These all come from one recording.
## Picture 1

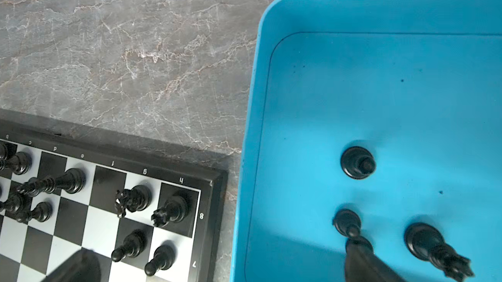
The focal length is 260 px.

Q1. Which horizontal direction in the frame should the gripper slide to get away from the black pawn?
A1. right

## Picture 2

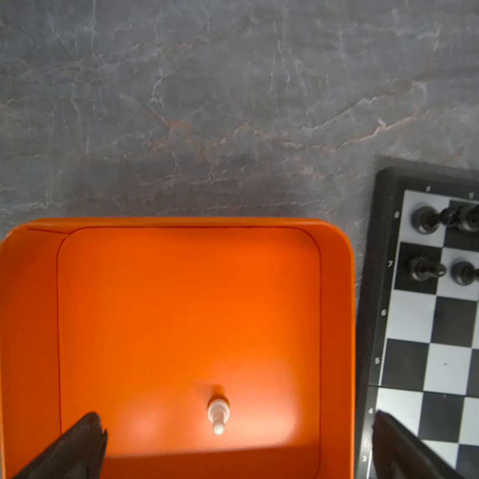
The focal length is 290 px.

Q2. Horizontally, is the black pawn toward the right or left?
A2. right

